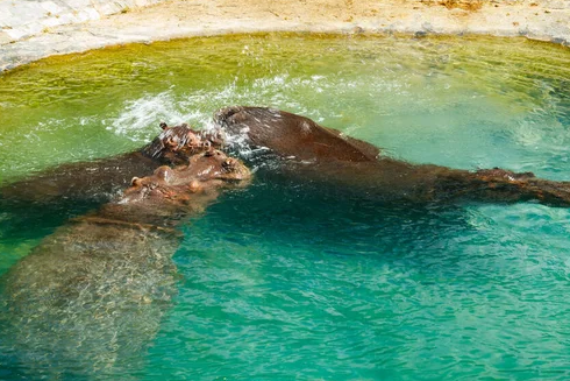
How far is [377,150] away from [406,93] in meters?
2.72

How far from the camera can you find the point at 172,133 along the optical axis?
8.41 m

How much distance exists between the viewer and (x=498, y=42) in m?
13.4

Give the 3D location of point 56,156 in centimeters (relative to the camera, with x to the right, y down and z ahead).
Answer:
(-254, -37, 883)

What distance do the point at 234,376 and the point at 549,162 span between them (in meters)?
5.11

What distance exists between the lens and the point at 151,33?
13187mm

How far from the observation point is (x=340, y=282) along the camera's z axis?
6524mm

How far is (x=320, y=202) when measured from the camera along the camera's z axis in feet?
25.4

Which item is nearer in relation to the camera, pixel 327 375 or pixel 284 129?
pixel 327 375

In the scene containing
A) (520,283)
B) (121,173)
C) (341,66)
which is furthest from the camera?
(341,66)

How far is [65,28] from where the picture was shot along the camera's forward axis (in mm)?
13110

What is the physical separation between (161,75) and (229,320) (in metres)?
6.31

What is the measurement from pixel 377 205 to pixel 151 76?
5.13 meters

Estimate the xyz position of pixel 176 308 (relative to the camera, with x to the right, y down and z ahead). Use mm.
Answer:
(-835, 902, 6121)

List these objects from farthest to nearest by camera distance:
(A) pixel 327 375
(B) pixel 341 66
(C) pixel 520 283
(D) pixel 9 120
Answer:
1. (B) pixel 341 66
2. (D) pixel 9 120
3. (C) pixel 520 283
4. (A) pixel 327 375

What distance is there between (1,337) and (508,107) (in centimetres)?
739

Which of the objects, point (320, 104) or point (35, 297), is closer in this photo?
point (35, 297)

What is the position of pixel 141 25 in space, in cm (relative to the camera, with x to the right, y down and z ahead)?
(-244, -280, 1352)

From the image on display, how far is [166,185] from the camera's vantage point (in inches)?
297

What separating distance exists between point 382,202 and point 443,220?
1.98 ft

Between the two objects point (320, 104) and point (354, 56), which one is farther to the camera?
point (354, 56)

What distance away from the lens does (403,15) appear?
46.6 feet

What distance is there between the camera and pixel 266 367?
552cm
